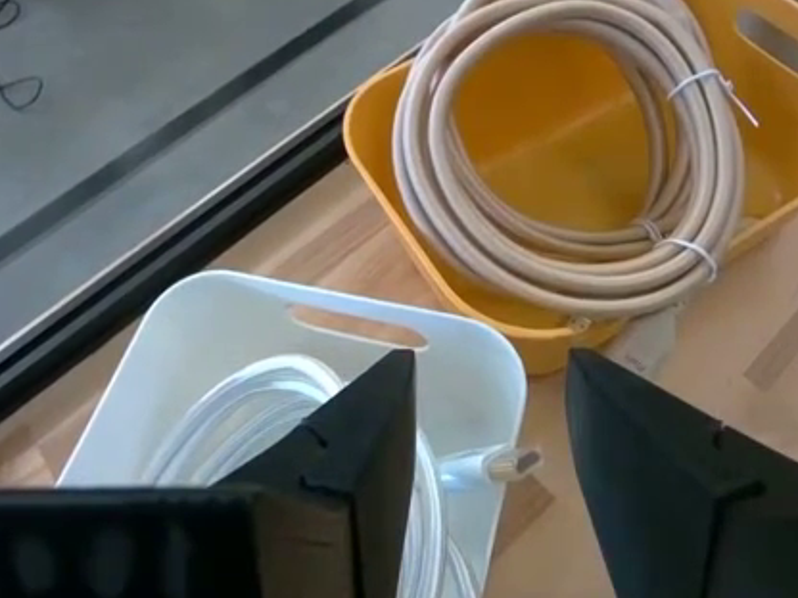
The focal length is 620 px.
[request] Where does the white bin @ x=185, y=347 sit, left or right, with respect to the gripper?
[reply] Left.
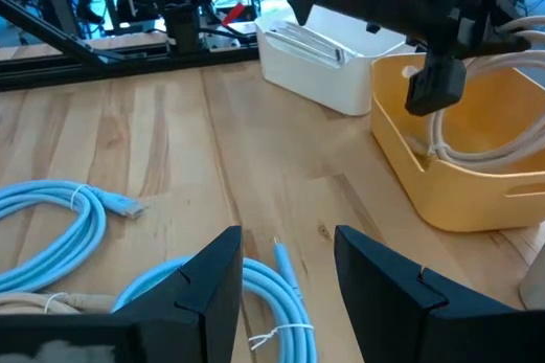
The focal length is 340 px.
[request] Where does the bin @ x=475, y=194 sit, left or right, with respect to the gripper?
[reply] Right.
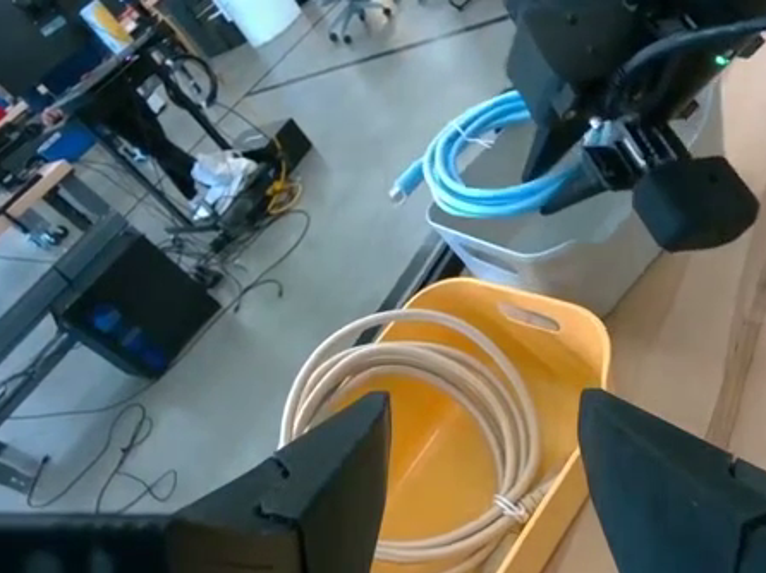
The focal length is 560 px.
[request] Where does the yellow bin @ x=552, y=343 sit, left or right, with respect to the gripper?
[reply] Right.
